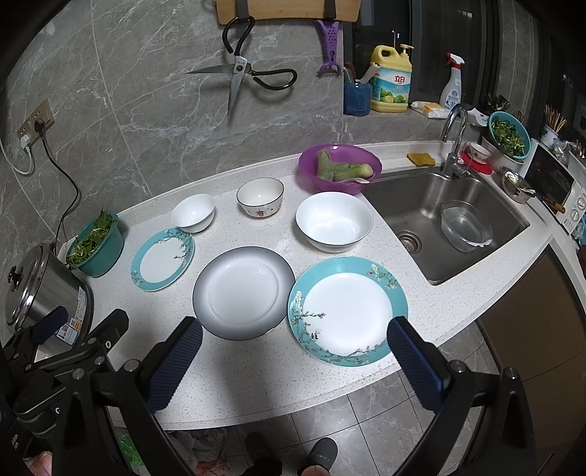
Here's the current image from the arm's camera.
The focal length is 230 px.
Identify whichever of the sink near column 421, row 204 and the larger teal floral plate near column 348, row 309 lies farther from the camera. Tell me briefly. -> It would be the sink.
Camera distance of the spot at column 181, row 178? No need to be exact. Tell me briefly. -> I'd say 21 inches.
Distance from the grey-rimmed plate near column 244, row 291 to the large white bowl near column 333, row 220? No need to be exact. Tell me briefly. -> Estimated: 10 inches.
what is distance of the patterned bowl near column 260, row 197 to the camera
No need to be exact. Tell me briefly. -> Roughly 22 inches from the viewpoint.
